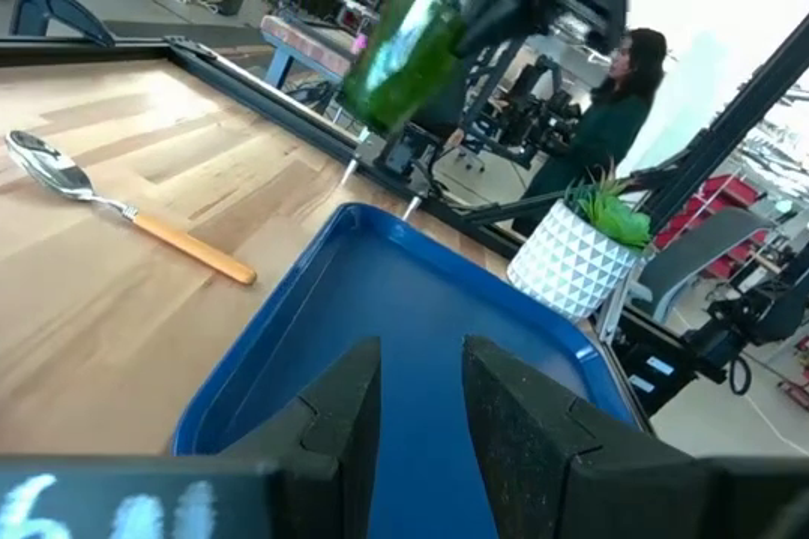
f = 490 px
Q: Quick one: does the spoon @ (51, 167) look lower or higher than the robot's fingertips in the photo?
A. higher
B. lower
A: A
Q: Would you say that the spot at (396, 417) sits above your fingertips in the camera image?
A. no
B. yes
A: A
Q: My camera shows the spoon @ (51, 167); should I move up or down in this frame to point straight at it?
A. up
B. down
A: A
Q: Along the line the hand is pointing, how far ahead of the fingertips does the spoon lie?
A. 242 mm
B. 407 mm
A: A
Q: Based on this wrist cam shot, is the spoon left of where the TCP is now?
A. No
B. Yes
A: B
